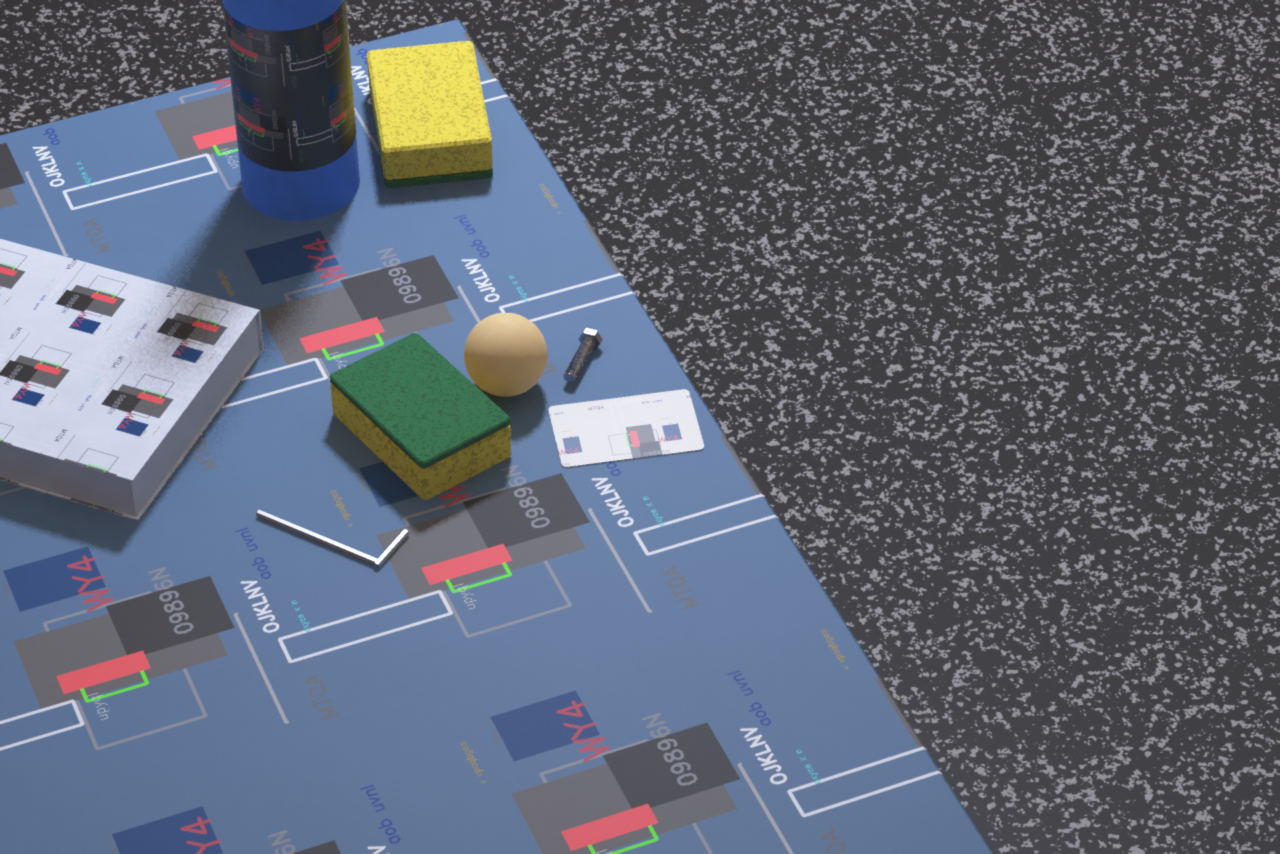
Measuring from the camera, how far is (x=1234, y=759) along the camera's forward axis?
2.90 m

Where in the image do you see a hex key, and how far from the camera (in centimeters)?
[333, 543], 216.3 centimeters

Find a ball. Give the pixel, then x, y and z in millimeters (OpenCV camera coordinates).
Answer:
[505,354], at (-80, -43, 2225)

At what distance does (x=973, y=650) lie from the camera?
2.99 metres

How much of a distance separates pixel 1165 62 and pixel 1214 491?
588mm

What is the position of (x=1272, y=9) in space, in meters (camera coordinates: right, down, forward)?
(0.609, -0.402, 3.608)

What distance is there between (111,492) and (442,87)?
403 millimetres

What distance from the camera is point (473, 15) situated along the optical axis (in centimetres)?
361.3

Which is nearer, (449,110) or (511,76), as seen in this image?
(449,110)

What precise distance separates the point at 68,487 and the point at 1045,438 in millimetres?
1187

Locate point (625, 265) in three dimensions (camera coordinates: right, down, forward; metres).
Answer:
(-0.013, -0.144, 3.338)

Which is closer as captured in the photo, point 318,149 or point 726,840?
point 726,840

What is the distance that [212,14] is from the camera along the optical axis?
3.62 m

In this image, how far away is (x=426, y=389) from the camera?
7.274 ft

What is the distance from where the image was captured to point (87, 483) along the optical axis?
2.18 metres

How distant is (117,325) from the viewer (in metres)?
2.26

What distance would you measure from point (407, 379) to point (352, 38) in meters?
1.41

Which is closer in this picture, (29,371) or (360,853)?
(360,853)

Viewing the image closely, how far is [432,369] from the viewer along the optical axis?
223.0 centimetres
